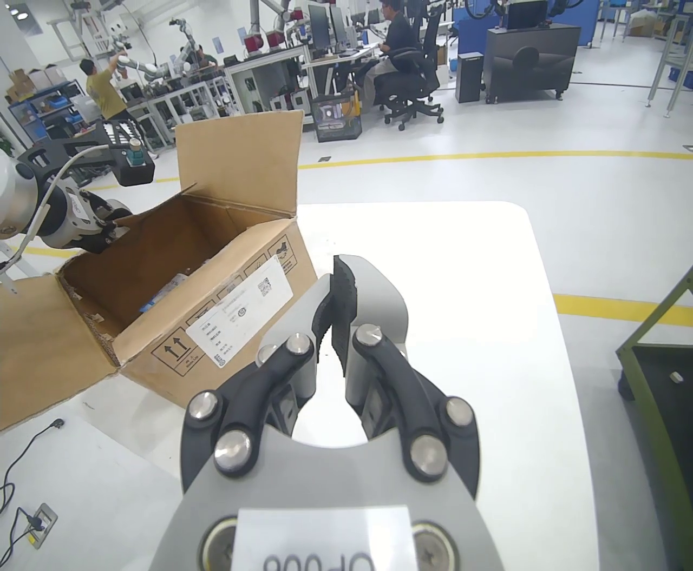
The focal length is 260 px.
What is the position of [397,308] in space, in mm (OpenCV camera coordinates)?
(23, 12, 99)

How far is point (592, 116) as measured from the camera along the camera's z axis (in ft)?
6.71

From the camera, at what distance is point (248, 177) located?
1.178 ft

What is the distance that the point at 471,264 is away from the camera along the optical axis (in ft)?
1.37

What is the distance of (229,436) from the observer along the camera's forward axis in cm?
5.6

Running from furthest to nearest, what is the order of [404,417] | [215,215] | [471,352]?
[215,215] > [471,352] > [404,417]

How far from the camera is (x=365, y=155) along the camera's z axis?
233.8 centimetres

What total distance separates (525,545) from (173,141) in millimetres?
5502

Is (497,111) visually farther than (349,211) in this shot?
Yes

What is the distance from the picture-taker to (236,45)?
14.174 feet

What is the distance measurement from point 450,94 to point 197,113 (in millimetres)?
4061

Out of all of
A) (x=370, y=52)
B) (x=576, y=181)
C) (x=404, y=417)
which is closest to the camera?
(x=404, y=417)

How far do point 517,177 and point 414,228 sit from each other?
1624mm

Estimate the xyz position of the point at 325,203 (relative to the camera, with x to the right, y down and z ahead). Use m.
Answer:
(-0.091, -0.535, 1.905)

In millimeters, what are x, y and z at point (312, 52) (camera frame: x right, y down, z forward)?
(-271, -2409, 2674)

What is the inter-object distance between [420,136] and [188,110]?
407.5 cm

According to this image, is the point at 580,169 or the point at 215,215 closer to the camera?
the point at 215,215

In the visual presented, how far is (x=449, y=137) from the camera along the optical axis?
2.28 meters

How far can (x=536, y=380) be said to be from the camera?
0.28 meters

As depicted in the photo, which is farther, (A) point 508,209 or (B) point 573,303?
(B) point 573,303

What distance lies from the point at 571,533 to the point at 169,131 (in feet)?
18.32

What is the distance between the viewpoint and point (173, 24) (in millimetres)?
3706

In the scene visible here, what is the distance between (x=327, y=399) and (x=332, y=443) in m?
0.05
